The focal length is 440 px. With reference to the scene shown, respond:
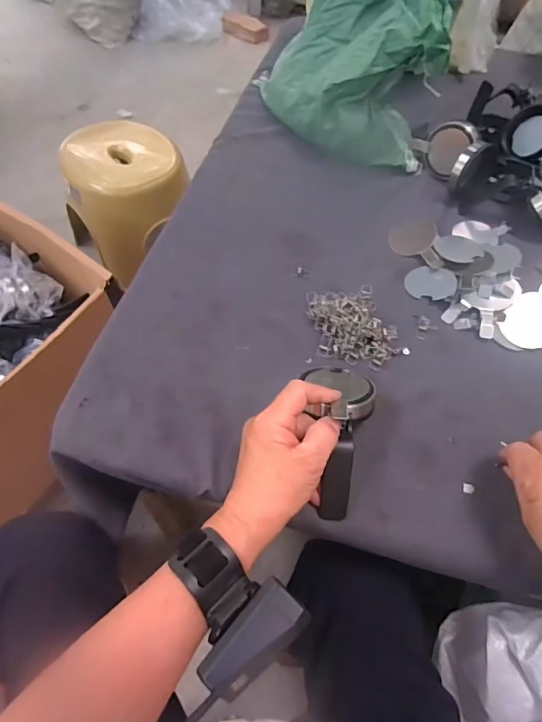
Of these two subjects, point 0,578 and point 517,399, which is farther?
point 517,399

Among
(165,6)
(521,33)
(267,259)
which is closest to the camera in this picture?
(267,259)

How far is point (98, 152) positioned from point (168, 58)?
48.59 inches

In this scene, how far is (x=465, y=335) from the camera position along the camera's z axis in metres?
0.466

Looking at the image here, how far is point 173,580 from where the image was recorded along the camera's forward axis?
28.0 centimetres

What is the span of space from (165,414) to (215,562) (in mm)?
156

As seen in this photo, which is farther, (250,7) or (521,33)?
(250,7)

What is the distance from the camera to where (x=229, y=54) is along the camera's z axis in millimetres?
1866

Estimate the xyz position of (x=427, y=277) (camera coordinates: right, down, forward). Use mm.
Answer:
(178, -95, 500)

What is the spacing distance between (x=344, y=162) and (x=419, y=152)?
0.346 feet

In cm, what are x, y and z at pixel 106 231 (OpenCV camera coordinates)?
(-37.3, -29.3, 99.9)

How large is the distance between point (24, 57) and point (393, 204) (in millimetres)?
1930

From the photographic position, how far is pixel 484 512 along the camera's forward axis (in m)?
0.369

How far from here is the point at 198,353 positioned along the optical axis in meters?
0.440

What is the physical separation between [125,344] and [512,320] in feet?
1.336

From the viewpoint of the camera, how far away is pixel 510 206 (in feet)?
1.929

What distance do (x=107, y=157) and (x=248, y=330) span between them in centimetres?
77.0

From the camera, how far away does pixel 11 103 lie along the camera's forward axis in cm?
156.0

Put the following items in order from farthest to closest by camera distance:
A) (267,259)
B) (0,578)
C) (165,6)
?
1. (165,6)
2. (267,259)
3. (0,578)

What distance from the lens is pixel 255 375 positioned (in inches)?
16.89

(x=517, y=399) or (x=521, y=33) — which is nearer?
(x=517, y=399)

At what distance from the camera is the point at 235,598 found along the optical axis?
0.283 meters

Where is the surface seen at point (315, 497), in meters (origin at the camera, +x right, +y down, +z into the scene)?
(0.037, 0.112, 0.360)
